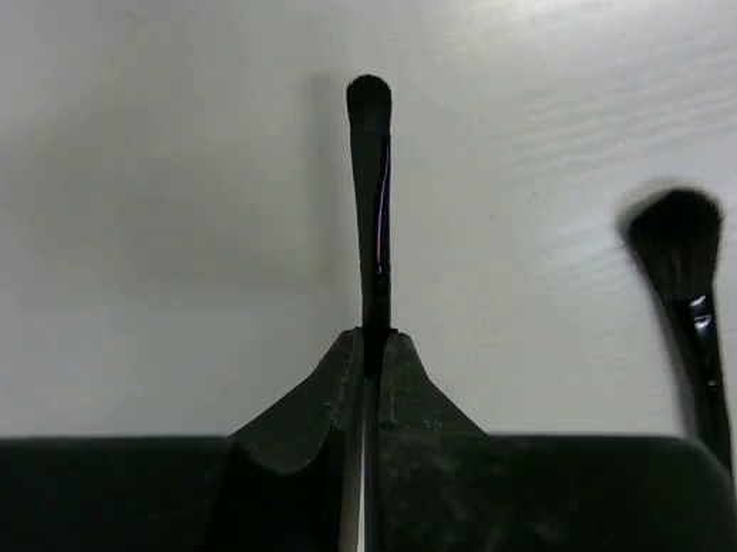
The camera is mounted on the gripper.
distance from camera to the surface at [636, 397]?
Around 18.4 cm.
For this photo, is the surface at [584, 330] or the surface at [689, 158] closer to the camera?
The surface at [689, 158].
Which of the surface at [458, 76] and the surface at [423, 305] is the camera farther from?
The surface at [423, 305].
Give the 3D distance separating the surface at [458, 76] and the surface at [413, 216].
Around 4.0 cm.
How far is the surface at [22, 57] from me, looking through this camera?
Around 14.3 cm.
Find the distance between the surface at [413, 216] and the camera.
Around 15.8 cm.
